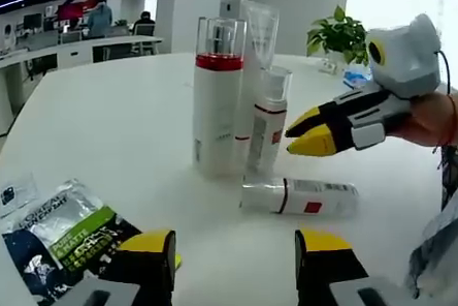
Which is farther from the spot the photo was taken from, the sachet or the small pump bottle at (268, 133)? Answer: Depth comparison of the sachet and the small pump bottle at (268, 133): the farther is the small pump bottle.
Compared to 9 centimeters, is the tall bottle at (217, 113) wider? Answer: nope
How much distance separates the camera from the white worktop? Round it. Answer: The distance from the camera to the white worktop comes out to 30 centimeters.
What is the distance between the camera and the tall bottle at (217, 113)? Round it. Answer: Relative to the camera, the tall bottle at (217, 113) sits at a depth of 21 centimeters.
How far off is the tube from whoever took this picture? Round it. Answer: The picture puts the tube at a depth of 22 centimeters.
